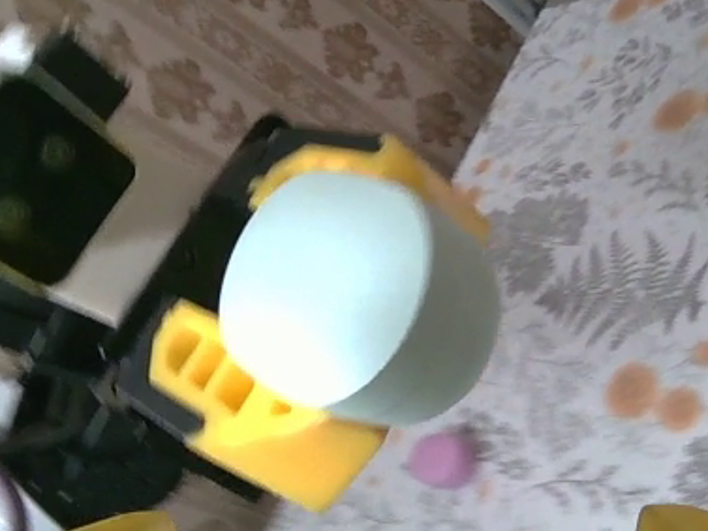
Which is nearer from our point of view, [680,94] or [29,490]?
[29,490]

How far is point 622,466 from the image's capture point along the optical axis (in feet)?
1.518

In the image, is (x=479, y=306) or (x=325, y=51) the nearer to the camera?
(x=479, y=306)

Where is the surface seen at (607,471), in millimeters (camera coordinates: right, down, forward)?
(166, 135, 470)

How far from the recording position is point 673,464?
433 mm

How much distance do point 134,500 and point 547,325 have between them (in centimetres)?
37.1

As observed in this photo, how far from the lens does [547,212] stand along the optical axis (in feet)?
2.133

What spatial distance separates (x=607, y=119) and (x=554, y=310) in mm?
191

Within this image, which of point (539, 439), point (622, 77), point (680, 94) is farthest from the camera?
point (622, 77)

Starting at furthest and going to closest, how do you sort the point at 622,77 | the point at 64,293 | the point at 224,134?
the point at 224,134 → the point at 622,77 → the point at 64,293

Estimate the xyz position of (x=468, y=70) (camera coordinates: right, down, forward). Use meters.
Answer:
(0.141, -0.240, 0.894)

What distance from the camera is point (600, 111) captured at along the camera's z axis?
25.87 inches

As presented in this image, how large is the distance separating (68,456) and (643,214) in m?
0.437

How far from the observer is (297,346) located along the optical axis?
0.393 feet

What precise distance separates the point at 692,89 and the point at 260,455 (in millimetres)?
549

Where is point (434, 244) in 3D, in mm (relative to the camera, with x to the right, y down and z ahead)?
(12, -3, 110)

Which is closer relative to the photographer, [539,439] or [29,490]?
[29,490]

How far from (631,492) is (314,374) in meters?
0.396

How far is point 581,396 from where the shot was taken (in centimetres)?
51.8

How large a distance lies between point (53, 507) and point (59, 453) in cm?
2.7

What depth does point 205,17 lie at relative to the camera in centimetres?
75.9

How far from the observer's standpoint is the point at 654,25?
2.140 feet

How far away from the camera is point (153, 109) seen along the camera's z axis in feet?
2.464
